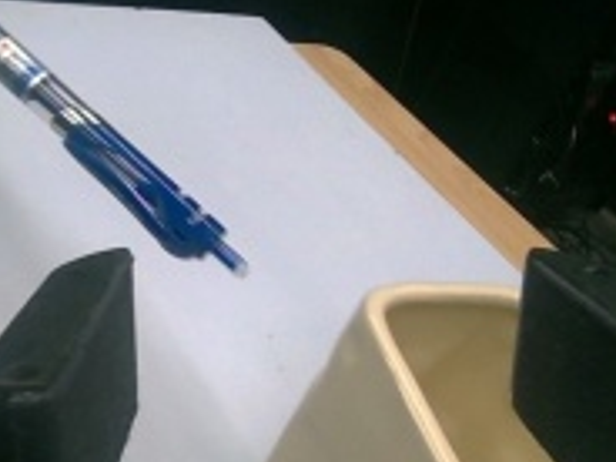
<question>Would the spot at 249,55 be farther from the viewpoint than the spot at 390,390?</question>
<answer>yes</answer>
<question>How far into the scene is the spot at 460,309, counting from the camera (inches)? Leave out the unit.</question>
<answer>9.6</answer>
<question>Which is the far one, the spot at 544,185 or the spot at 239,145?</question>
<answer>spot at 544,185</answer>
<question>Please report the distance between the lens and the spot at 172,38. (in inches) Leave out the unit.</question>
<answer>21.7</answer>
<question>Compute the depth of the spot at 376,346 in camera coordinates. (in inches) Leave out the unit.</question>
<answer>8.0</answer>
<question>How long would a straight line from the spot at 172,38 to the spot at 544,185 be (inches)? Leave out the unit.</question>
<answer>62.6</answer>
